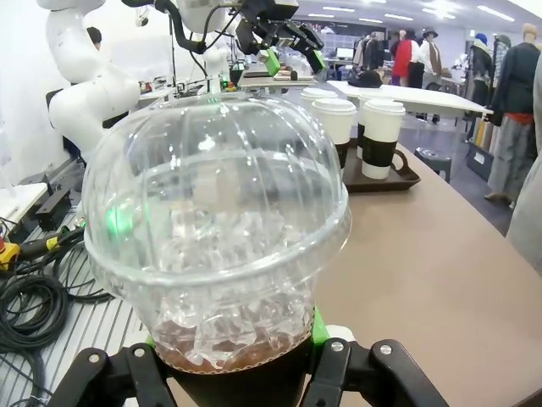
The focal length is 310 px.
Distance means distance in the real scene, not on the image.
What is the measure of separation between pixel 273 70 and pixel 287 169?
1.240ft

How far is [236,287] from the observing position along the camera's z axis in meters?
0.08

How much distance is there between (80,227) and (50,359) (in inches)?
12.63

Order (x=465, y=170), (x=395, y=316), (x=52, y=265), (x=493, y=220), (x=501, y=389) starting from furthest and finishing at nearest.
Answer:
(x=465, y=170), (x=493, y=220), (x=52, y=265), (x=395, y=316), (x=501, y=389)

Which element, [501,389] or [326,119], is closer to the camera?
[501,389]

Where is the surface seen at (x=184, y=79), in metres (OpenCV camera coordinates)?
(-0.768, -1.158, 2.456)

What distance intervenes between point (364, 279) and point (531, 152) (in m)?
2.66

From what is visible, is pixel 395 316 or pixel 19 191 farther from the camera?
pixel 19 191

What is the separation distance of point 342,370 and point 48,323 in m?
0.63

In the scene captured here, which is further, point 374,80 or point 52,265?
point 374,80

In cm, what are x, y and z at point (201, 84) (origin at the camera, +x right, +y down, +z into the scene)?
(-62.3, -113.4, 254.3)

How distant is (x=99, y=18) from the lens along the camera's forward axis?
2.06m

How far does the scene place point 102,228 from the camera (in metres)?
0.08

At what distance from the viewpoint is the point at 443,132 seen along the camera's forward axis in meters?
3.85

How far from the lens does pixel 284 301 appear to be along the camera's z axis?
8.8cm

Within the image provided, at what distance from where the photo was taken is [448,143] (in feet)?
11.35

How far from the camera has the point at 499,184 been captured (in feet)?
7.32

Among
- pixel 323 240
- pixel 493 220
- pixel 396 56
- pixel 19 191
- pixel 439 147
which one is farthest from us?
pixel 396 56

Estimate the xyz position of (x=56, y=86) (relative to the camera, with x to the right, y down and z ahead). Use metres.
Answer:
(-2.450, -1.412, 2.669)

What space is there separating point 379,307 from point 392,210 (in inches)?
9.81

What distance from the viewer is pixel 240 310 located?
0.271 feet

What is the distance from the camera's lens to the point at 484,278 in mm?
380

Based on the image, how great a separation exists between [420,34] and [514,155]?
397.4 cm
